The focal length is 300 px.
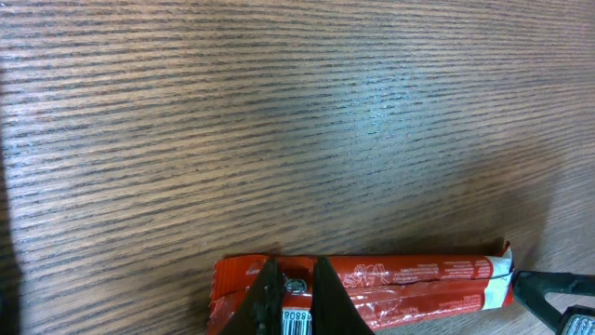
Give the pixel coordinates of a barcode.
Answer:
[297, 322]

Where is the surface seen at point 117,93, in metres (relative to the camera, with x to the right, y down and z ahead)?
(-0.046, -0.019, 0.076)

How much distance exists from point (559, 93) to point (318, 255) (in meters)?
0.159

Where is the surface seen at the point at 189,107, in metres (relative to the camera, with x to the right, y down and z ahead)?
(-0.030, -0.017, 0.084)

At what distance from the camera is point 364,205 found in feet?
0.380

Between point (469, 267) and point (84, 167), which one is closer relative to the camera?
point (84, 167)

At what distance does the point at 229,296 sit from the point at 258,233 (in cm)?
2.1

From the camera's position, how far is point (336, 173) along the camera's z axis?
0.108m

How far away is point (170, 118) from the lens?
3.24 inches

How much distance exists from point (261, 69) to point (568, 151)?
7.41 inches

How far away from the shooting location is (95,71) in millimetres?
73

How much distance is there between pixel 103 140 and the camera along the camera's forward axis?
76mm

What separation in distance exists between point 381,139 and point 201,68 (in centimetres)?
6.8

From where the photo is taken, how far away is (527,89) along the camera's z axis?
148 millimetres

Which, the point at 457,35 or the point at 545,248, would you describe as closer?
the point at 457,35

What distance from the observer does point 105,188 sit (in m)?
0.078

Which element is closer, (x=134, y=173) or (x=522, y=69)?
(x=134, y=173)

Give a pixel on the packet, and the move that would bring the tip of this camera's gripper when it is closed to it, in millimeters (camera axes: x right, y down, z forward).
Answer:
(400, 278), offset (40, 9, 20)

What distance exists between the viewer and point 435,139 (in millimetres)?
126
